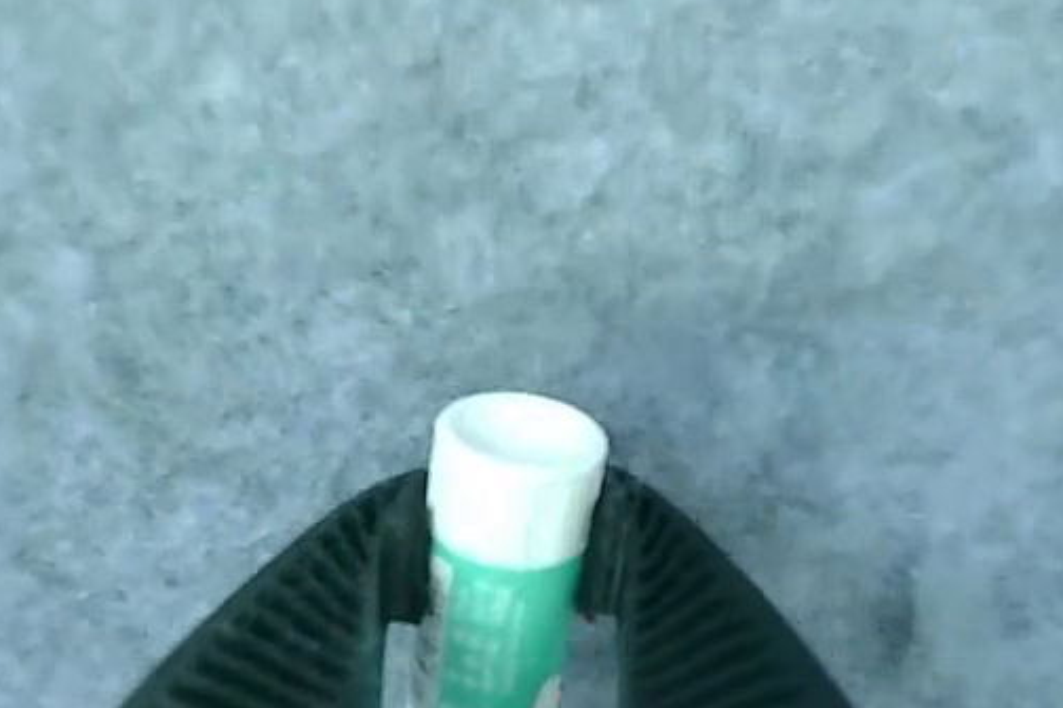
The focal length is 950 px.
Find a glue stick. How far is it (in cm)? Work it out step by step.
Position in the image: (515, 458)
Edge pixels: (431, 606), (569, 620)
Size in pixels = sqrt((569 - 431)**2 + (620 - 606)**2) = 139 px
Physical size ~ 1.7 cm
Distance = focal length * physical size / size in pixels = 950 * 1.7 / 139 = 11.6 cm
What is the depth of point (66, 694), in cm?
17.7
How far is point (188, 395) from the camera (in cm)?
15.1
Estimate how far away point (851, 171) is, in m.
0.130
